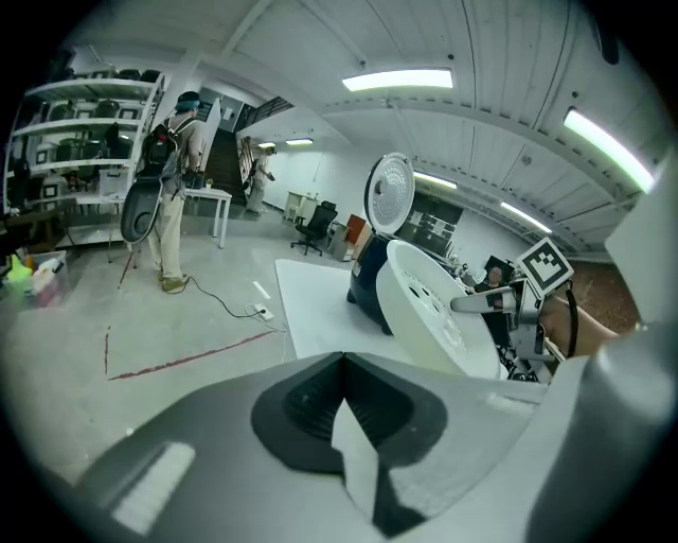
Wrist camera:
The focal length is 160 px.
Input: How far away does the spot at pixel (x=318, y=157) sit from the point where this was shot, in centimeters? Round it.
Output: Approximately 387 cm
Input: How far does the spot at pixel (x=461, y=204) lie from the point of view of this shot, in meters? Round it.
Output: Approximately 3.66 m
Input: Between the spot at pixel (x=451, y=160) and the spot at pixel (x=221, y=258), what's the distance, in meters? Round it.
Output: Approximately 4.34 m
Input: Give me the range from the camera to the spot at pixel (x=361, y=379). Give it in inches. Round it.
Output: Approximately 3 in
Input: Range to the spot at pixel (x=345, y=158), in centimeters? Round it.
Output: Approximately 346 cm
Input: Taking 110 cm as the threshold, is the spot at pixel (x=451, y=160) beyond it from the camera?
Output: Yep
